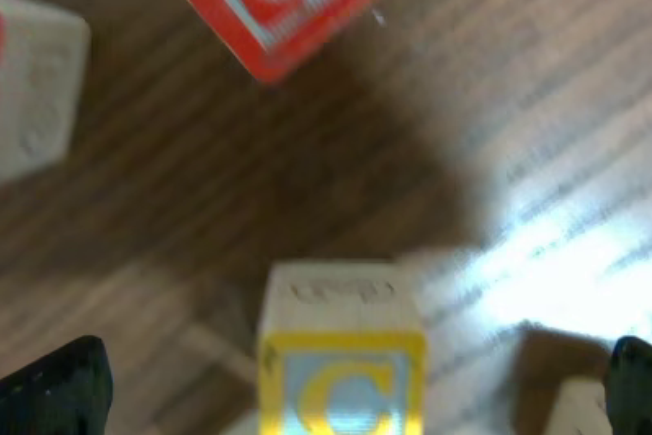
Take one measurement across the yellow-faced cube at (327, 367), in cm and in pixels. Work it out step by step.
Actual size ≈ 2.9 cm
Edge pixels: (260, 367), (424, 367)
Size in the image = 424 - 260 = 164 px
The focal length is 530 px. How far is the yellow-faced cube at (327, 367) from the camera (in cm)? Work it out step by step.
Depth = focal length * actual size / size in the image = 530 * 2.9 / 164 = 9.4 cm
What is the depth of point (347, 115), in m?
0.114
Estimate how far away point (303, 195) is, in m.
0.118
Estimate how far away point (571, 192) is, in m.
0.121
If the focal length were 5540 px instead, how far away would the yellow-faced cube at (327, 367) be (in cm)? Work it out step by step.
Depth = focal length * actual size / size in the image = 5540 * 2.9 / 164 = 98.0 cm
